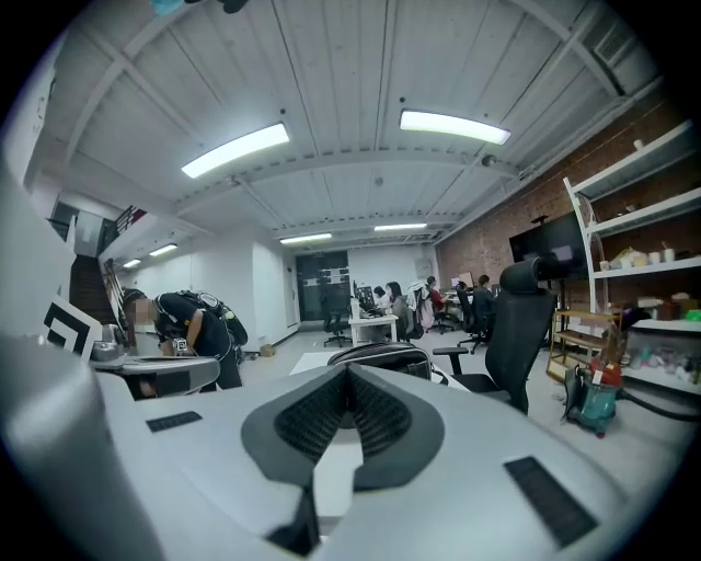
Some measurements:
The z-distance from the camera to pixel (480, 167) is 5.5 feet.
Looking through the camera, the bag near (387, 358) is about 1.1 feet away.
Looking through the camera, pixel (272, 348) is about 9.7 feet away.
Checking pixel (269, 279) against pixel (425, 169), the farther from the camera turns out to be pixel (269, 279).
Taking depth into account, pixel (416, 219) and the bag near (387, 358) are 13.3 feet apart.
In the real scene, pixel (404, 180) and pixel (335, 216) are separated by 5.6 feet, point to point.
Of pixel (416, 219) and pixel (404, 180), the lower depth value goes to pixel (404, 180).
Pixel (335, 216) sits 11.7 feet from the camera.
